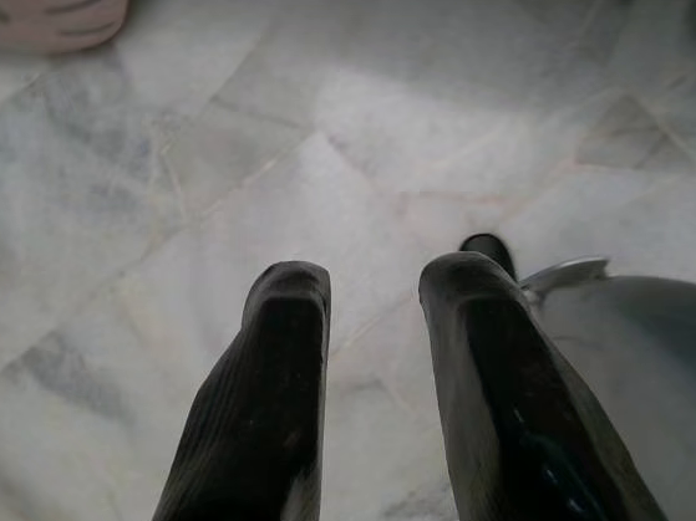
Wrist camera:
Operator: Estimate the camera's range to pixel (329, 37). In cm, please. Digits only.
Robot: 64.4
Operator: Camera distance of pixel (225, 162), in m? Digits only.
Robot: 0.670
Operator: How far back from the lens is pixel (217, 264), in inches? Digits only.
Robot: 26.6
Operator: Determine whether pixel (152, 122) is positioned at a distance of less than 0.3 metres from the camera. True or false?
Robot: false
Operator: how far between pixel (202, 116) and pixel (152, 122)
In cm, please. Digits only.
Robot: 7.3
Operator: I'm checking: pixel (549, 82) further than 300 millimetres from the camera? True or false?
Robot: true
